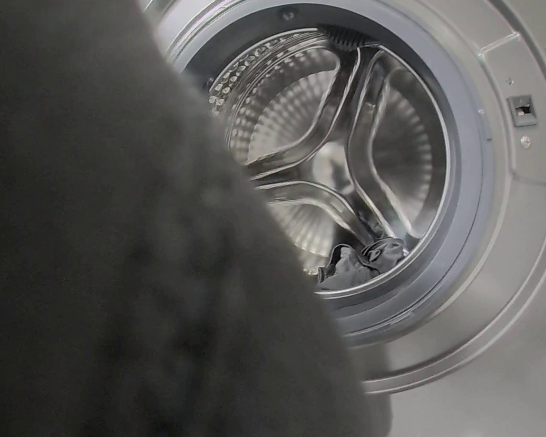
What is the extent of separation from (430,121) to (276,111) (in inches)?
11.39

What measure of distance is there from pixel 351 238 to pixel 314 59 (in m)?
0.352

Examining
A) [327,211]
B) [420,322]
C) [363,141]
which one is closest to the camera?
[420,322]

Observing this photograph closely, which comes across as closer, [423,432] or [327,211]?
[423,432]

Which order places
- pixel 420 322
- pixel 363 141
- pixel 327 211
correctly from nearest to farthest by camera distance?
pixel 420 322, pixel 363 141, pixel 327 211

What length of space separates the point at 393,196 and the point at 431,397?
0.340m

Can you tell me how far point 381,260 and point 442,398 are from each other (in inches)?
9.62

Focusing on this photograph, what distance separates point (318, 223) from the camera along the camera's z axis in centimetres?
51.9

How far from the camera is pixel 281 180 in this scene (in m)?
0.519

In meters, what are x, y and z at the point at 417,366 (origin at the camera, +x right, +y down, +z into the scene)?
(0.142, 0.129, 0.191)

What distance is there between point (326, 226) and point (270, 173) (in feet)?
0.522

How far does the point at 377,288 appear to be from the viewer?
255 mm

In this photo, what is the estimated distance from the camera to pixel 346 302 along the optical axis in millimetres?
271

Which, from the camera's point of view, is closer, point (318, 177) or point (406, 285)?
point (406, 285)

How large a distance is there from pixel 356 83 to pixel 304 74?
0.104 m

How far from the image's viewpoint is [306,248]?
1.766 ft

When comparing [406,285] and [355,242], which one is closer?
[406,285]

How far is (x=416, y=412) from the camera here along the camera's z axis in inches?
7.45

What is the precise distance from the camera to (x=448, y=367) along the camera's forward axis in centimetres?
17.5

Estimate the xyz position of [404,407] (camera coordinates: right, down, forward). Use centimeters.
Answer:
(14.5, 18.0, 19.3)

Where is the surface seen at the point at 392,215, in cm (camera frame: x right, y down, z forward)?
(22.1, -1.2, 45.0)

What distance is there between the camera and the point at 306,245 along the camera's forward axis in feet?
1.770

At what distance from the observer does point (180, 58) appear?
0.729 feet
